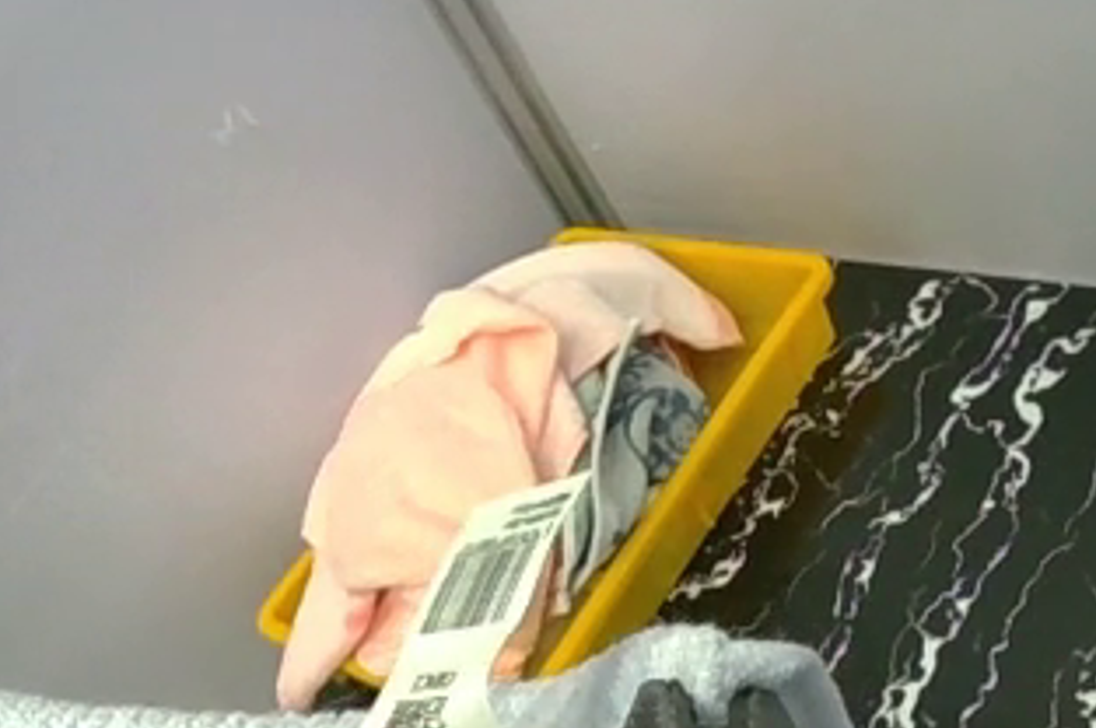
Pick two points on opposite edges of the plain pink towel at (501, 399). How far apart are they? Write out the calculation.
Real size: about 30.6 cm
Edge pixels: (309, 580), (653, 257)
Size in the image = sqrt((653 - 309)^2 + (580 - 257)^2) = 472 px
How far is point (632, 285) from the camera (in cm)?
89.4
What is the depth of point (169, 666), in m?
0.876
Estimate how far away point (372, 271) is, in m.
0.935
